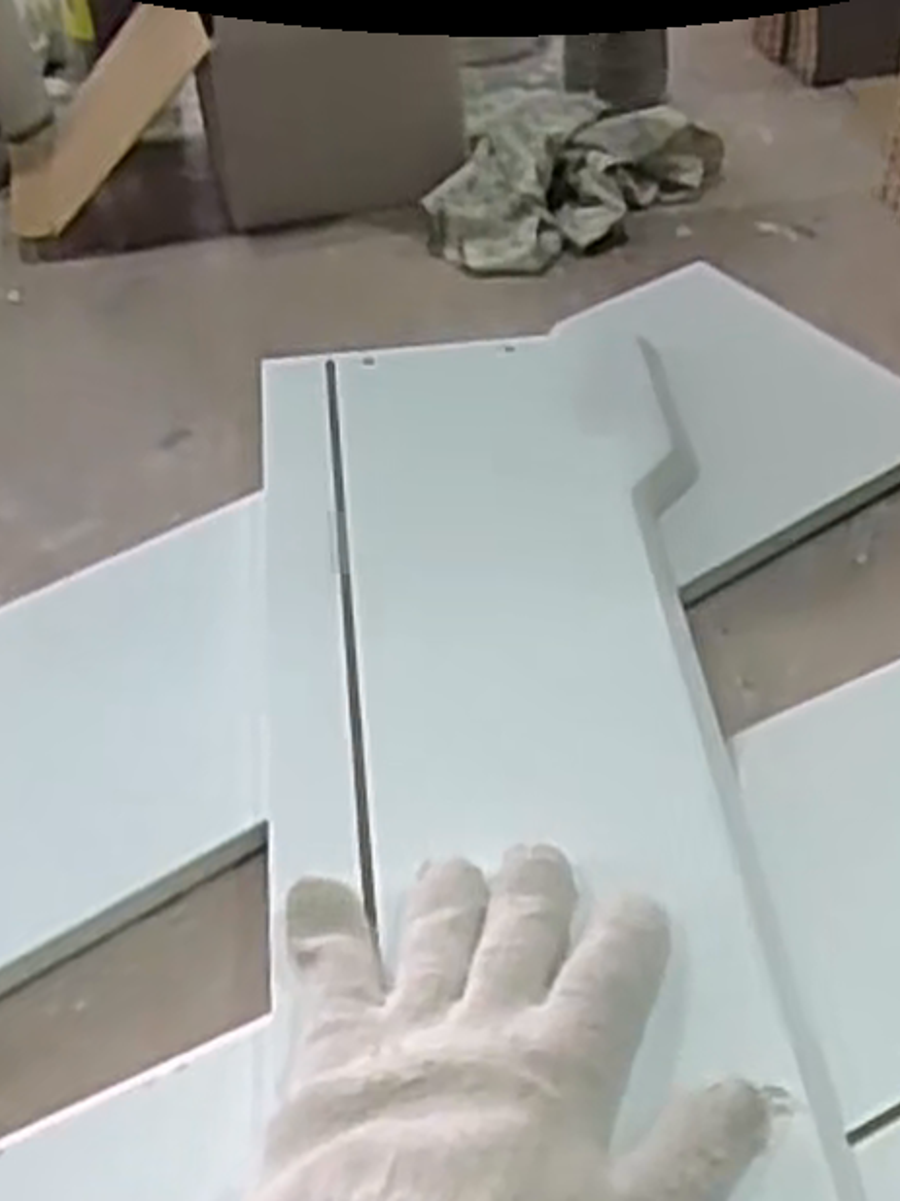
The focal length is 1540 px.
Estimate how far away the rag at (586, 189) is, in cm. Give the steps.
Edges: (436, 185), (711, 185)
Physical span ≈ 14.9 cm
Span in pixels = 711 - 436 = 275 px
Depth = focal length × physical span / span in pixels = 1540 × 14.9 / 275 = 83.4 cm
